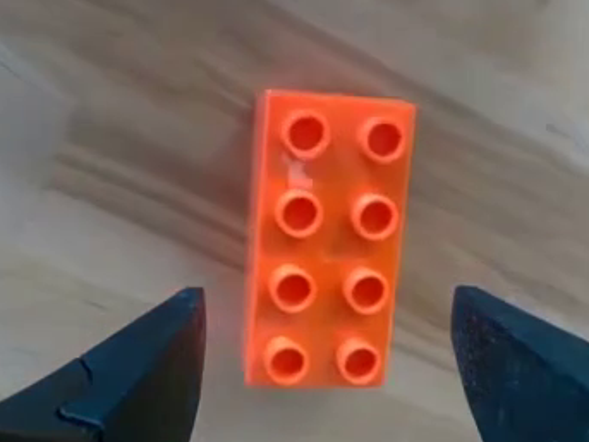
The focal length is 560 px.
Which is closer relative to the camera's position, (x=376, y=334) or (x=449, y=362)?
(x=376, y=334)

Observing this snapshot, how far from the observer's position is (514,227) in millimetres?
152

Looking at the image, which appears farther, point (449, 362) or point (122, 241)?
point (449, 362)

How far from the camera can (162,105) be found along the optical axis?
0.424 feet

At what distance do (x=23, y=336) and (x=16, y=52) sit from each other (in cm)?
6.6

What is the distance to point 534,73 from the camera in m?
0.14

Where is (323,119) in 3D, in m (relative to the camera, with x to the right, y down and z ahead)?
(0.006, -0.020, 0.112)

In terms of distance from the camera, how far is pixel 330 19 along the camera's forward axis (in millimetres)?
133

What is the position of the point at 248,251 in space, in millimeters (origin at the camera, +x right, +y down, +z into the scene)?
(-11, 7, 135)

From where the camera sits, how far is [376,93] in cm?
13.8

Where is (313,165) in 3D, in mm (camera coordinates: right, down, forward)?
(4, -11, 114)

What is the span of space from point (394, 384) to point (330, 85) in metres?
0.08

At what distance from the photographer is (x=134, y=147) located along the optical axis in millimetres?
130

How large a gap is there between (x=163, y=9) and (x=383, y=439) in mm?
125

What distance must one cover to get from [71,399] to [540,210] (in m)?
0.13

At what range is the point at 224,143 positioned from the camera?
13.3 cm

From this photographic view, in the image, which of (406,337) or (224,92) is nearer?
(224,92)

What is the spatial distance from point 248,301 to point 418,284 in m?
0.05

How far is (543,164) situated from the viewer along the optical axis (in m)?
0.15

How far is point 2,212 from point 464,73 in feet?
0.38

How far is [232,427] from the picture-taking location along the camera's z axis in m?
0.15
